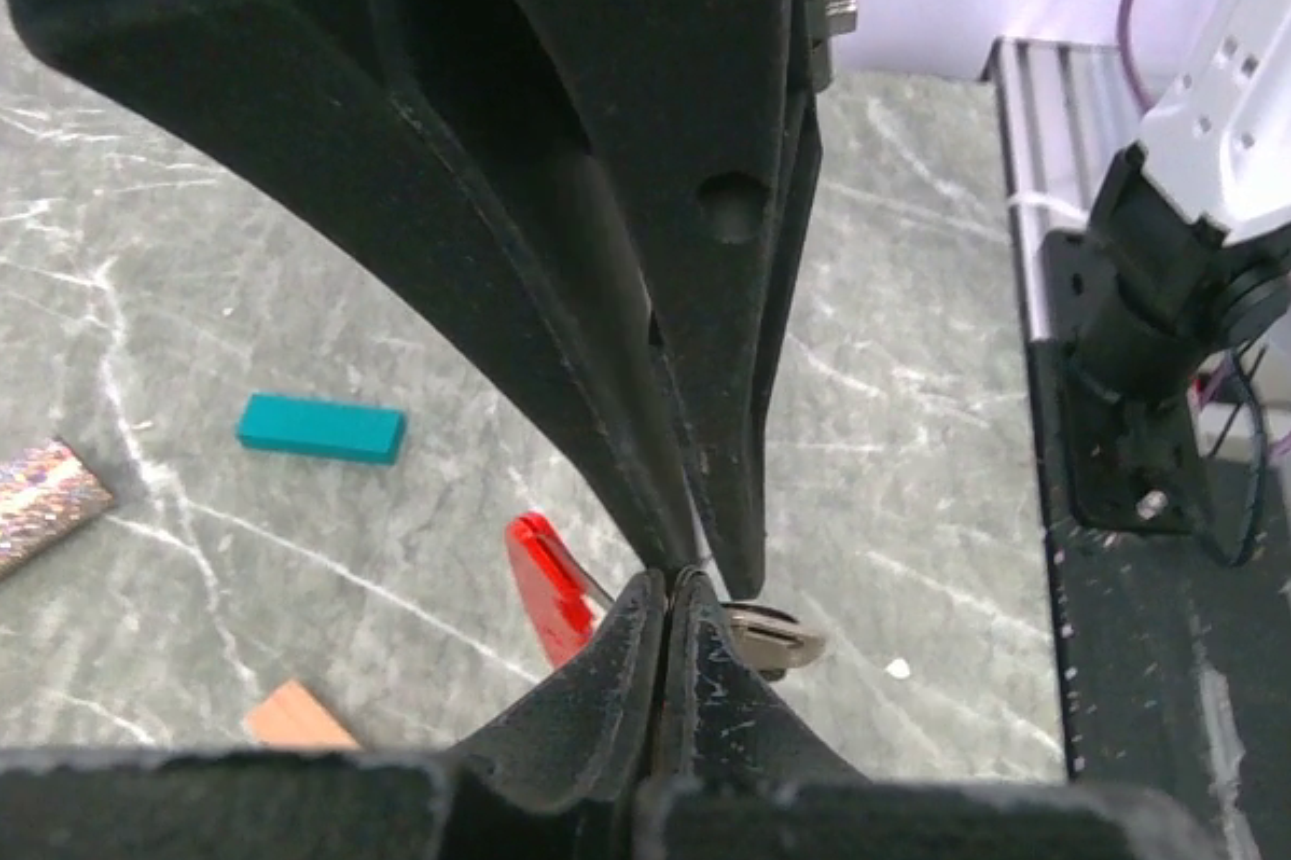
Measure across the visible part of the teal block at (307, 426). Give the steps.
Real size: about 7.7 cm
Edges: (243, 419), (401, 438)
Size in the image = sqrt((401 - 243)^2 + (438 - 419)^2) = 159 px
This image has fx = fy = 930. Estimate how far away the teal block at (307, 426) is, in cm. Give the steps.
Depth = focal length * real size / size in the image = 930 * 7.7 / 159 = 45.0 cm
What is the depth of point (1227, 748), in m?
0.407
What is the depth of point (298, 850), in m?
0.032
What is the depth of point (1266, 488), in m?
0.471
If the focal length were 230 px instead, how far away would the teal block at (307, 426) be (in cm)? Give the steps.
Depth = focal length * real size / size in the image = 230 * 7.7 / 159 = 11.1 cm
